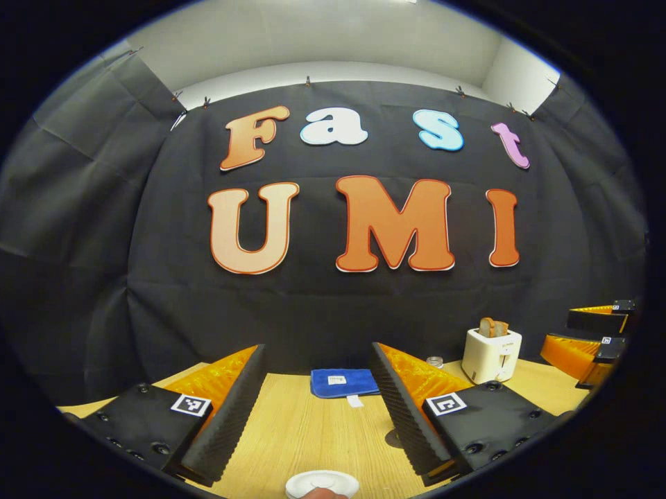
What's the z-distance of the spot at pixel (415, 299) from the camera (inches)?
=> 23.7 in.
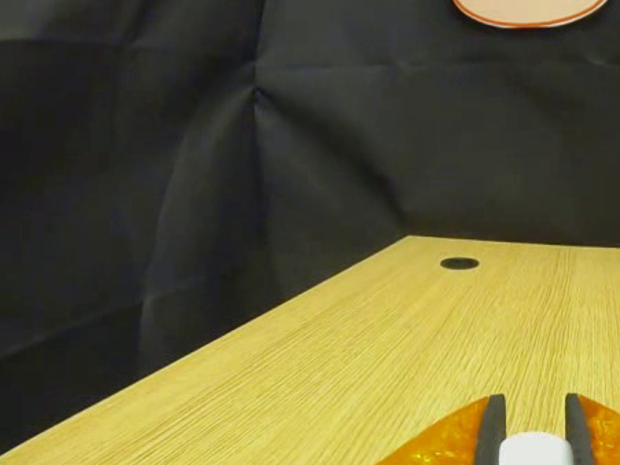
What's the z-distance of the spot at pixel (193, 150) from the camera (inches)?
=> 25.3 in.
